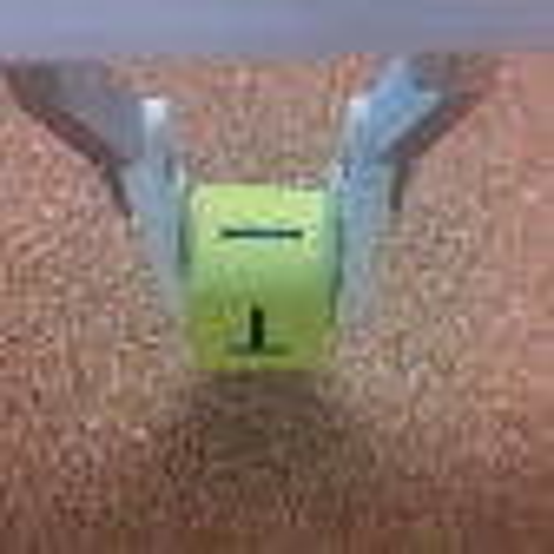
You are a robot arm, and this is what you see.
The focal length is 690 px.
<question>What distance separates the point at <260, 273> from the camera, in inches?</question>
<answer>6.9 in</answer>
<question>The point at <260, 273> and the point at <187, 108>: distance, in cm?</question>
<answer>15.2 cm</answer>
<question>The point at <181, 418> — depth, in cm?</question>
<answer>21.1 cm</answer>
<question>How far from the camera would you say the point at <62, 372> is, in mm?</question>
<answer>221 mm</answer>
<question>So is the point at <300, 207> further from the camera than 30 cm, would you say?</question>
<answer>Nope</answer>
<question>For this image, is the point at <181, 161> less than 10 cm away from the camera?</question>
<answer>Nope</answer>
